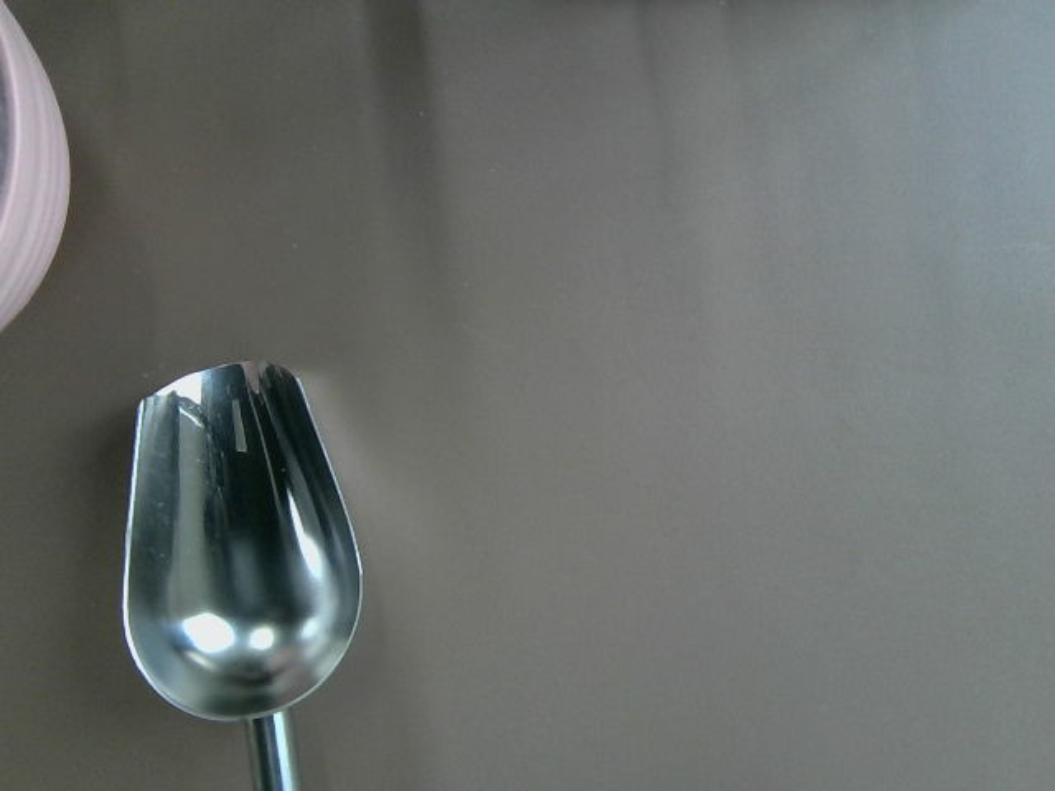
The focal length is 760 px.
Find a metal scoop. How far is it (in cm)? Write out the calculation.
Location: (243, 575)
Endpoints: (242, 363), (242, 719)
Size in pixels = 719 − 363 = 356 px
Physical size ≈ 14.6 cm
Depth = focal length × physical size / size in pixels = 760 × 14.6 / 356 = 31.2 cm
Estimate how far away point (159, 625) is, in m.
0.308
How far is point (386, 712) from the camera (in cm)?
34.9
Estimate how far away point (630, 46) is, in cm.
34.7
